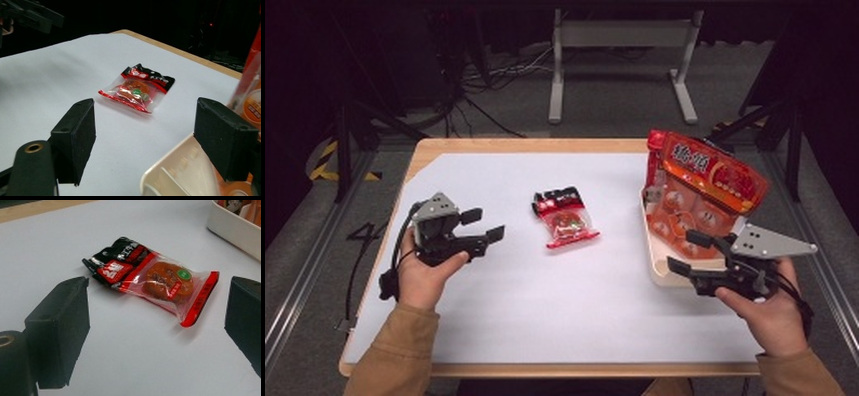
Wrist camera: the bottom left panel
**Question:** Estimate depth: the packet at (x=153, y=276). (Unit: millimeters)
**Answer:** 277 mm.

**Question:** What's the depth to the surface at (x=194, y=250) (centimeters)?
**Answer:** 36.2 cm.

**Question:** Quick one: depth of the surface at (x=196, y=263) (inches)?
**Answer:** 13.4 in.

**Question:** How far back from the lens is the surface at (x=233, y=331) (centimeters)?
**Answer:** 9.8 cm.

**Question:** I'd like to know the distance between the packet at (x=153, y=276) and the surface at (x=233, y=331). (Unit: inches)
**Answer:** 7.3 in.

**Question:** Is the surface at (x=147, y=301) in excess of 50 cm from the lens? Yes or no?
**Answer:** No.

